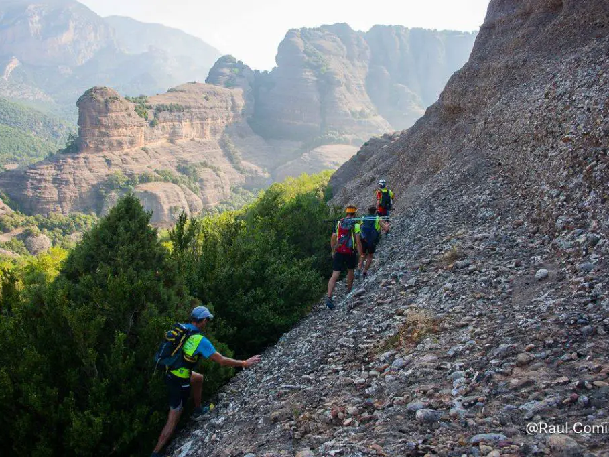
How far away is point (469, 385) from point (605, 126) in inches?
340

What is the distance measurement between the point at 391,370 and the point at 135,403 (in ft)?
17.1

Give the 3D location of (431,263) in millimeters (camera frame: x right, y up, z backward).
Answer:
(3364, -911, -11722)

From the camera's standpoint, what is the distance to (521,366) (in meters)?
6.04

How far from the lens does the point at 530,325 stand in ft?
22.8

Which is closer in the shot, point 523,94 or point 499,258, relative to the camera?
point 499,258

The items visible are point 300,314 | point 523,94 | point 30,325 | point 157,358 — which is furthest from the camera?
point 523,94

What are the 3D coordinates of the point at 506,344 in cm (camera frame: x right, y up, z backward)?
(305, -174, -667)

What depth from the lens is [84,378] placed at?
939 cm

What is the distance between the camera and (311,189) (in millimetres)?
68873

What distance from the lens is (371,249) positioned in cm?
1458

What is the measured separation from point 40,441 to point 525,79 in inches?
888

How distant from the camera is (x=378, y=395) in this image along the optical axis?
269 inches

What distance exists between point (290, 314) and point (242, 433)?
6.98 meters

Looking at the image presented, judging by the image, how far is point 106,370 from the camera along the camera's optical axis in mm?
9487

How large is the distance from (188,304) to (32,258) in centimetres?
7077

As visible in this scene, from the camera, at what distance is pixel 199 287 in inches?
584

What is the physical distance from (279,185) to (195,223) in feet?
195

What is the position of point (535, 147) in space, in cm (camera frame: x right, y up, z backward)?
(743, 261, -1417)

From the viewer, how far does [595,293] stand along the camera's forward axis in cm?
702

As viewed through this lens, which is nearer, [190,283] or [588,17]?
[190,283]

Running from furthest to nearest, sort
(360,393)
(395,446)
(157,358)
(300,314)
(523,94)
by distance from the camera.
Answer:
(523,94) > (300,314) > (157,358) > (360,393) > (395,446)

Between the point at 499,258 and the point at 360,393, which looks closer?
the point at 360,393
